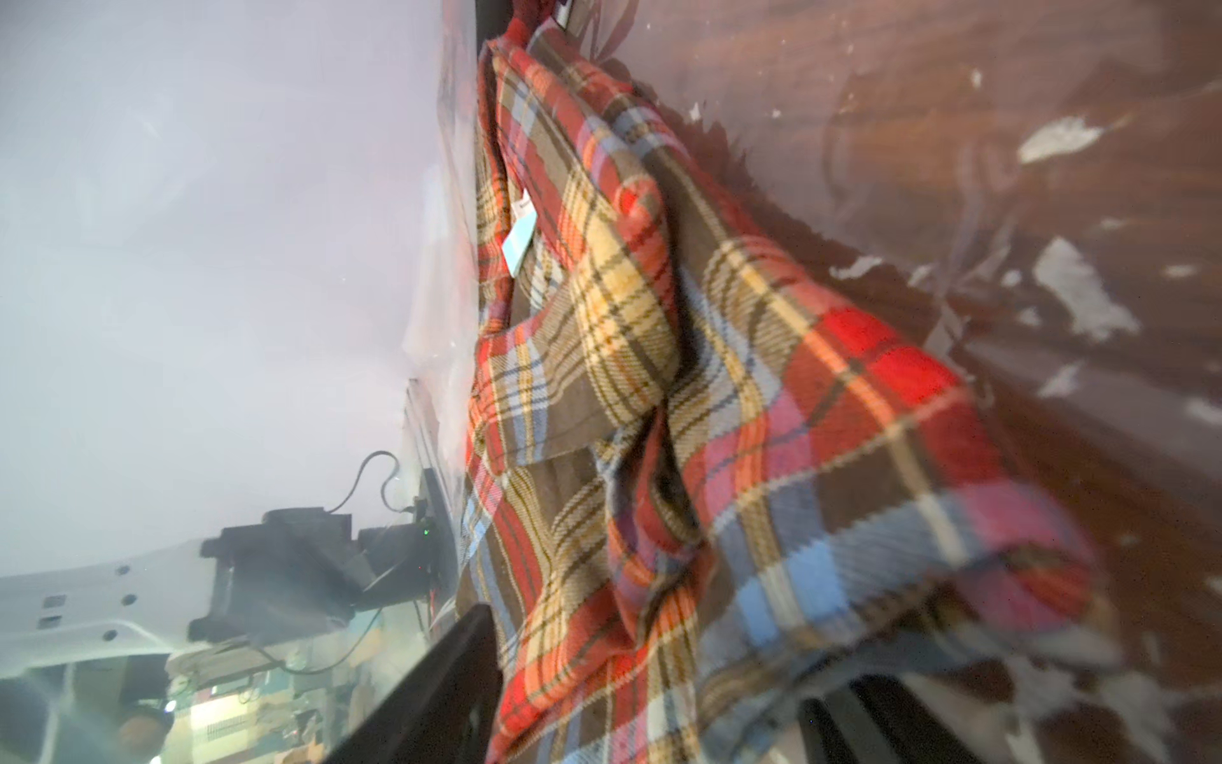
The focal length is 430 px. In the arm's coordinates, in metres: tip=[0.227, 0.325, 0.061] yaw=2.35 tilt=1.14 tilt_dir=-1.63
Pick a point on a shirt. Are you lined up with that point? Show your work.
Shirt: at (661, 331)
Going straight down, the gripper lands at: (617, 623)
Offset right in the picture ≈ 0.010 m
Offset up in the picture ≈ 0.063 m
Picture right, in the arm's axes = (cos(yaw), sin(yaw)) = (cos(2.35), sin(2.35)) = (-0.703, 0.711)
Picture up, in the arm's axes = (-sin(yaw), cos(yaw)) = (-0.711, -0.703)
Move = offset right * picture right + offset up * picture up = 0.010 * (-0.703, 0.711) + 0.063 * (-0.711, -0.703) = (-0.052, -0.037) m
Goal = tip + move = (0.227, 0.325) + (-0.052, -0.037) = (0.175, 0.288) m
Length of the move = sqrt((-0.052)^2 + (-0.037)^2) = 0.064 m
Lined up (within 0.02 m)? 0.064 >= 0.02, so no
